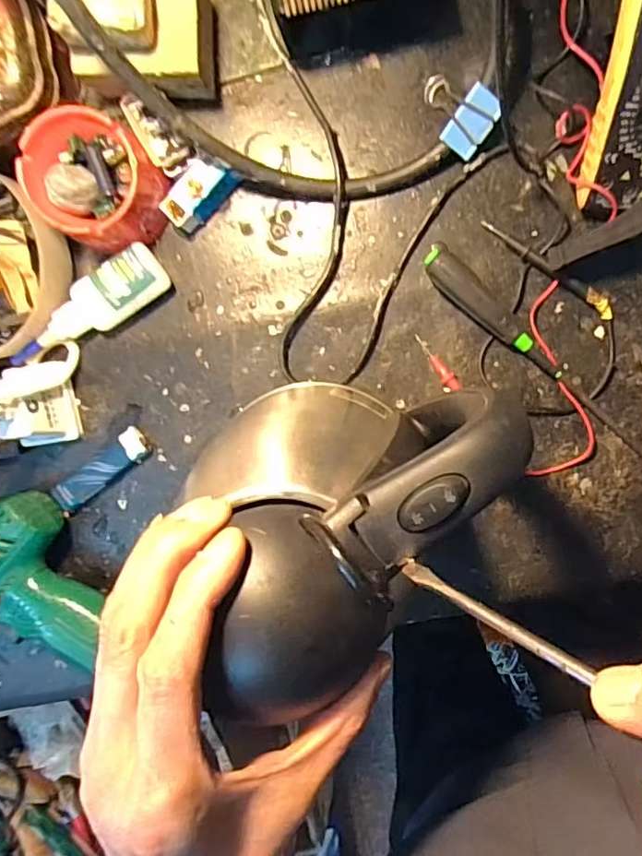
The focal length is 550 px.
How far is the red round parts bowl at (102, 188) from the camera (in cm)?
38.5
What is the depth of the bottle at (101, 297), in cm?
40.6
